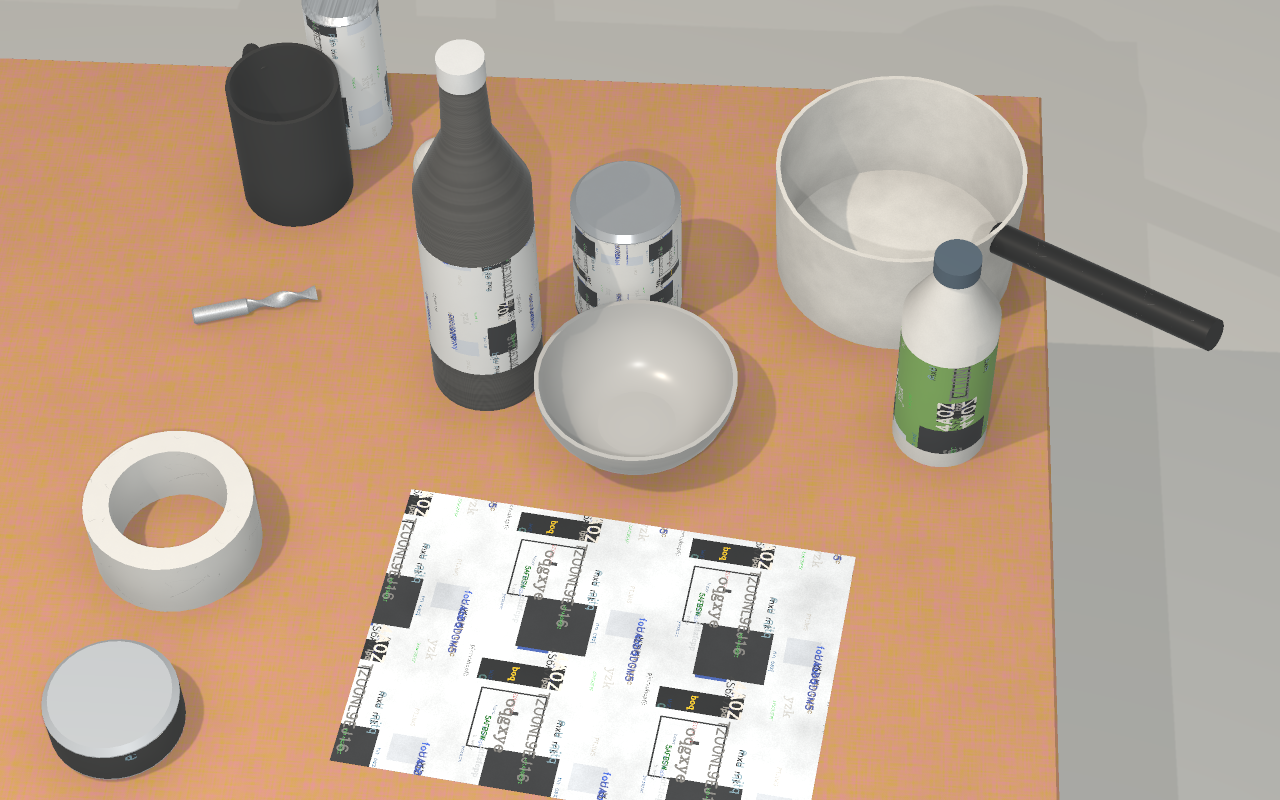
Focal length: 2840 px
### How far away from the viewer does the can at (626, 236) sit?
1.87 m

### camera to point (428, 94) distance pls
2.10 m

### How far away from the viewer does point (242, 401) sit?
1.93 m

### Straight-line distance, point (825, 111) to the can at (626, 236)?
0.20 m

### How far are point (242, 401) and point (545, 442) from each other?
0.21 m

